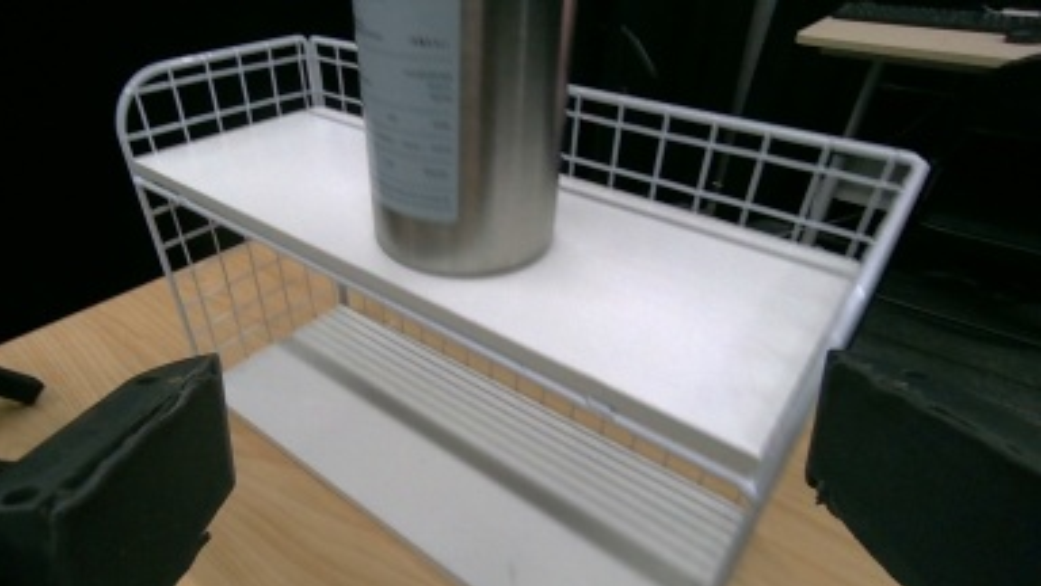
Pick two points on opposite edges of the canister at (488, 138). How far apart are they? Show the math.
Real size ≈ 7.9 cm
Opposite edges: (367, 138), (559, 138)
Size in pixels = 559 - 367 = 192 px
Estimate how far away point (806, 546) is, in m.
0.378
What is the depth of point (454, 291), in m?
0.249
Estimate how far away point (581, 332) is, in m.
0.230
